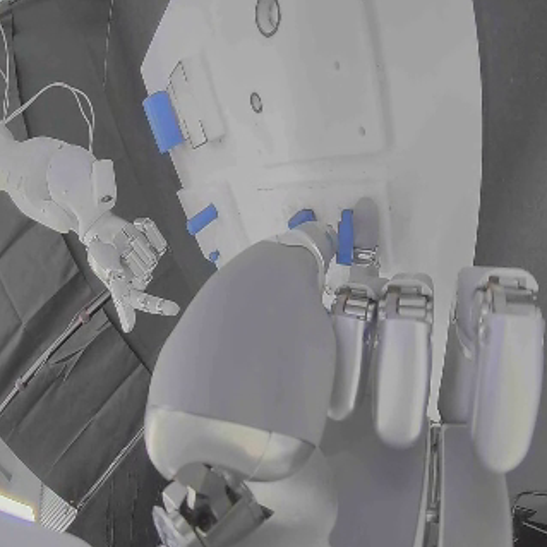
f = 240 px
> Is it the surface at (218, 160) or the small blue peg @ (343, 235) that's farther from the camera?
The surface at (218, 160).
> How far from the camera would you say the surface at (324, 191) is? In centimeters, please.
14.8 centimeters.
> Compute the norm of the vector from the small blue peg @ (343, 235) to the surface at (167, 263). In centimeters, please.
125.1 centimeters.
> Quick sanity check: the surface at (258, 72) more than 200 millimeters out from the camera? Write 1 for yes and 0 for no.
0
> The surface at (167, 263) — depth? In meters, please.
1.219 meters.
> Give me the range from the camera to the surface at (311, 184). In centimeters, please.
15.9 centimeters.
